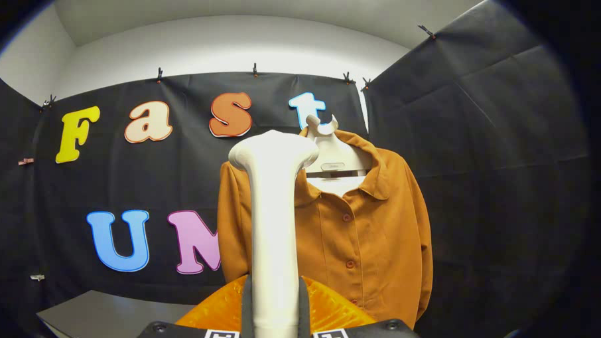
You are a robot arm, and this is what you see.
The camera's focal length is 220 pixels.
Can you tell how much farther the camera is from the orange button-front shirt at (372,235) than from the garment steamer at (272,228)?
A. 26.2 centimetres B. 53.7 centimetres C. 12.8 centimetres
A
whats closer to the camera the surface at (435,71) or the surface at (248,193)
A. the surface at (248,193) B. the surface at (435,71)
A
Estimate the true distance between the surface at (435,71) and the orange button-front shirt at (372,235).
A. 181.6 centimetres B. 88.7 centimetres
B
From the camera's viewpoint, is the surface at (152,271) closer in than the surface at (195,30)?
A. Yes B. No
A
